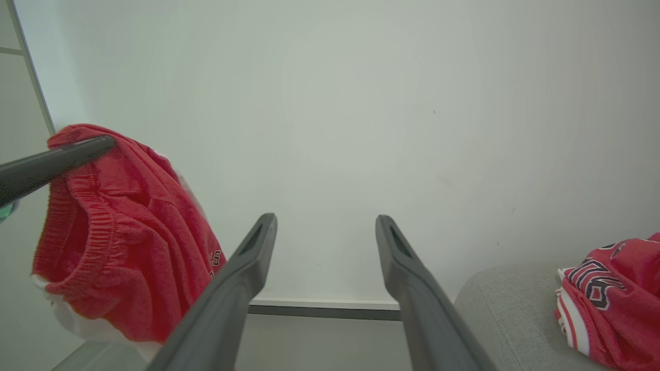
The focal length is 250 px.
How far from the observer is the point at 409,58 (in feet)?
1.76

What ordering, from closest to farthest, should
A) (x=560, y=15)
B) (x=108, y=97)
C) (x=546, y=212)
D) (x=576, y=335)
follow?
(x=576, y=335), (x=560, y=15), (x=546, y=212), (x=108, y=97)

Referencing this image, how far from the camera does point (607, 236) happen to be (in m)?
0.57

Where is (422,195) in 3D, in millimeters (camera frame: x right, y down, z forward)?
(233, -28, 630)

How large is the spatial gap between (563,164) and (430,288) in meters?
0.69

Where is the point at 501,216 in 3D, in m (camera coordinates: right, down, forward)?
(0.422, 0.025, 0.606)

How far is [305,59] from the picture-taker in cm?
58.3

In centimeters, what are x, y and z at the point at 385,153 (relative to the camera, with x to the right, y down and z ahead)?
(13.9, -12.8, 61.5)

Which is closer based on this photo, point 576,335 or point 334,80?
point 576,335

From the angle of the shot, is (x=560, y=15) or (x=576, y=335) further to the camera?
(x=560, y=15)

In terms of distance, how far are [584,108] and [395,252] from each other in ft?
2.25

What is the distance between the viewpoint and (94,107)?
755mm

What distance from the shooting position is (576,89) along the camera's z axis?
48.6 centimetres

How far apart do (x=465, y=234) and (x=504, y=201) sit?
12.0 centimetres

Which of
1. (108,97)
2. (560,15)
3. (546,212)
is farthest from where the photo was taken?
(108,97)

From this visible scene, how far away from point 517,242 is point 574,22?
477 mm

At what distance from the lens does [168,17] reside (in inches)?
24.19

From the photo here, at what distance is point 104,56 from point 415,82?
2.821ft

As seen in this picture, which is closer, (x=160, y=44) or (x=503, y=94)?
(x=503, y=94)

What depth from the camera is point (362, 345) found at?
714mm

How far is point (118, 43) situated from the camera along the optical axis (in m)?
0.67

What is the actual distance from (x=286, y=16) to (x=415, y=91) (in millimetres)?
338

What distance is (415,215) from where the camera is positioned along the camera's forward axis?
0.65m
